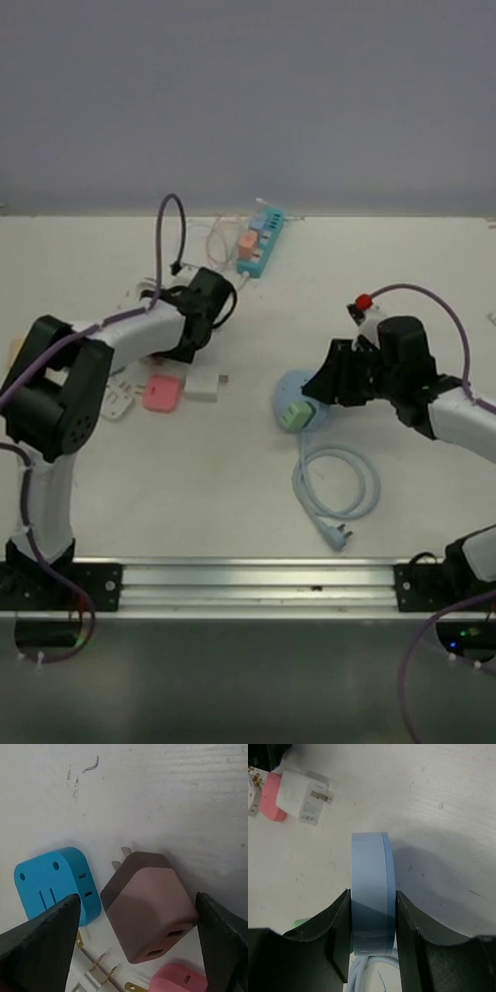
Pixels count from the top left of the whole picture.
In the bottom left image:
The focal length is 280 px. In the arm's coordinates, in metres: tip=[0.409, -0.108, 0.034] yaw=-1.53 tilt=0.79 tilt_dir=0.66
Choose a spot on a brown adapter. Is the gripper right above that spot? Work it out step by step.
Brown adapter: at (148, 913)
Where the gripper would land: (138, 897)
Gap right in the picture ≈ 0.015 m
Gap up in the picture ≈ 0.000 m
Picture right, in the arm's axes = (cos(yaw), sin(yaw)) = (cos(-1.53), sin(-1.53)) = (0.041, -0.999)
Picture up, in the arm's axes = (-sin(yaw), cos(yaw)) = (0.999, 0.041)
Move = gap right * picture right + gap up * picture up = 0.015 * (0.041, -0.999) + 0.000 * (0.999, 0.041) = (0.001, -0.015) m
Target = tip + move = (0.409, -0.108) + (0.001, -0.015) = (0.410, -0.123) m
Length of the move = sqrt(0.001^2 + (-0.015)^2) = 0.015 m
Lined up (within 0.02 m)? 0.015 < 0.02, so yes
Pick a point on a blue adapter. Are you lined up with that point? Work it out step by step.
Blue adapter: at (54, 885)
Where the gripper would land: (138, 897)
Gap right in the picture ≈ -0.069 m
Gap up in the picture ≈ -0.007 m (measured in the arm's xy plane; from this camera angle, the point appears above the landing spot)
Picture right, in the arm's axes = (cos(yaw), sin(yaw)) = (cos(-1.53), sin(-1.53)) = (0.041, -0.999)
Picture up, in the arm's axes = (-sin(yaw), cos(yaw)) = (0.999, 0.041)
Move = gap right * picture right + gap up * picture up = -0.069 * (0.041, -0.999) + (-0.007) * (0.999, 0.041) = (-0.010, 0.069) m
Target = tip + move = (0.409, -0.108) + (-0.010, 0.069) = (0.399, -0.039) m
Length of the move = sqrt((-0.010)^2 + 0.069^2) = 0.070 m
Lined up (within 0.02 m)? 0.070 >= 0.02, so no
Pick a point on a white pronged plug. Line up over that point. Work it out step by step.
White pronged plug: at (94, 983)
Where the gripper would land: (138, 897)
Gap right in the picture ≈ -0.043 m
Gap up in the picture ≈ -0.076 m
Picture right, in the arm's axes = (cos(yaw), sin(yaw)) = (cos(-1.53), sin(-1.53)) = (0.041, -0.999)
Picture up, in the arm's axes = (-sin(yaw), cos(yaw)) = (0.999, 0.041)
Move = gap right * picture right + gap up * picture up = -0.043 * (0.041, -0.999) + (-0.076) * (0.999, 0.041) = (-0.078, 0.040) m
Target = tip + move = (0.409, -0.108) + (-0.078, 0.040) = (0.331, -0.068) m
Length of the move = sqrt((-0.078)^2 + 0.040^2) = 0.088 m
Already lined up (within 0.02 m)? 0.088 >= 0.02, so no
